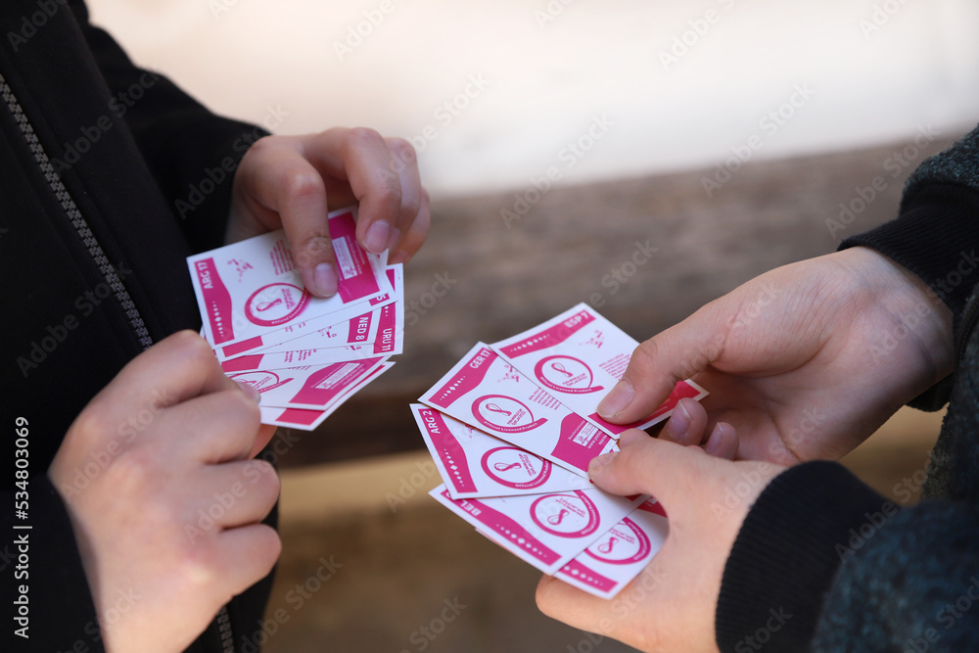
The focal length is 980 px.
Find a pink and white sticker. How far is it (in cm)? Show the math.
Position in the image: (583, 364)
Endpoints: (493, 343), (697, 399)
Size in pixels = sqrt((697 - 493)^2 + (399 - 343)^2) = 212 px
Real size: about 7.4 cm
Depth = focal length * real size / size in pixels = 980 * 7.4 / 212 = 34.2 cm
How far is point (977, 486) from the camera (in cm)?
23.2
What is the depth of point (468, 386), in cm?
32.0
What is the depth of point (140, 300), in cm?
28.5
